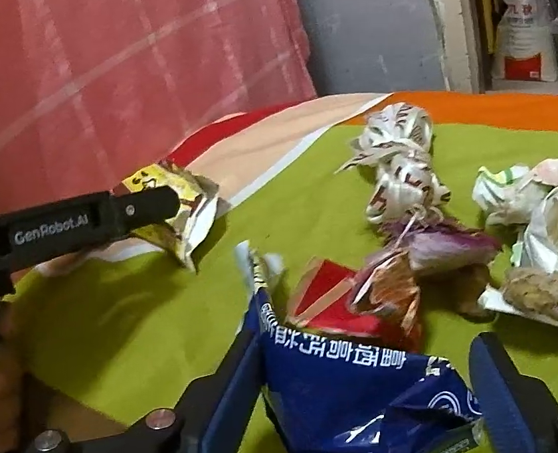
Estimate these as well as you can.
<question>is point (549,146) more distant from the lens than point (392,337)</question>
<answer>Yes</answer>
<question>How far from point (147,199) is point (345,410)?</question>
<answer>14.1 centimeters</answer>
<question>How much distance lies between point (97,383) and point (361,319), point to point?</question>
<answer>12.0 centimeters</answer>
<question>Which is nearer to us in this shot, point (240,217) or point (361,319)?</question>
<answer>Point (361,319)</answer>
